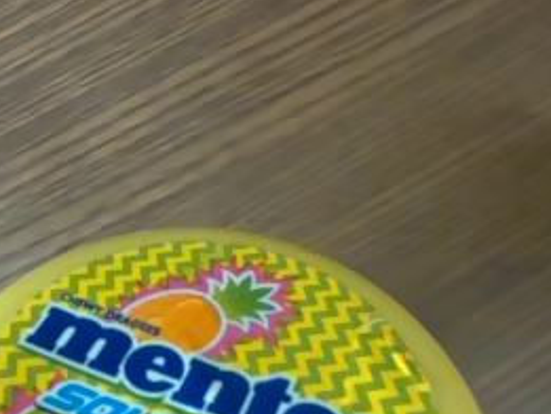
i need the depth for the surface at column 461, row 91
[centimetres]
That's 16.9 cm.
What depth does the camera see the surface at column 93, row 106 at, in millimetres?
163 mm or so.
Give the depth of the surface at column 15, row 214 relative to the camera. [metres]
I'd estimate 0.157 m.
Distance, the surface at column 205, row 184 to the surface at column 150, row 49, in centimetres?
Roughly 3.6 cm in a straight line.
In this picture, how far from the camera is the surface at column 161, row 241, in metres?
I'd say 0.081 m.
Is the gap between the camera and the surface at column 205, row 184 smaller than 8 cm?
No.
